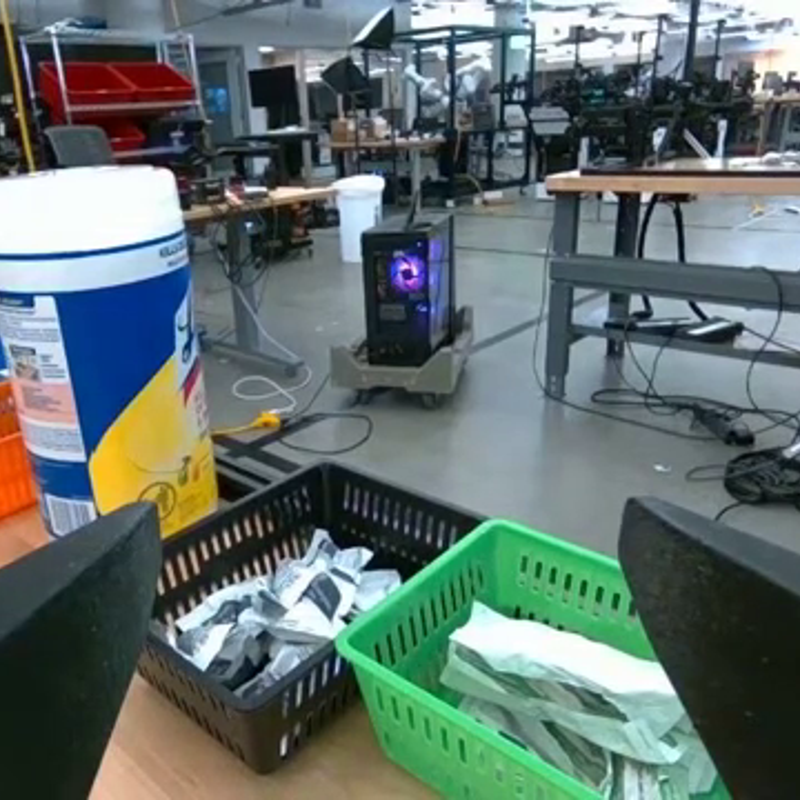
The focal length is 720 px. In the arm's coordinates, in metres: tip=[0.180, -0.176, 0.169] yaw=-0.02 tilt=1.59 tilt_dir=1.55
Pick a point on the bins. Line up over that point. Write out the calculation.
Bins: at (387, 534)
Going straight down, the gripper lands: below the image
Offset right in the image ≈ 0.016 m
Offset up in the image ≈ 0.233 m
Image right, in the arm's axes = (cos(yaw), sin(yaw)) = (cos(-0.02), sin(-0.02)) = (1.000, -0.020)
Image up, in the arm's axes = (-sin(yaw), cos(yaw)) = (0.020, 1.000)
Move = offset right · image right + offset up · image up = 0.016 · (1.000, -0.020) + 0.233 · (0.020, 1.000) = (0.021, 0.233) m
New position = tip + move = (0.180, -0.176) + (0.021, 0.233) = (0.201, 0.057) m
Length of the move = √(0.021² + 0.233²) = 0.234 m
Lined up before the move (within 0.02 m)? 0.234 ≥ 0.02, so no
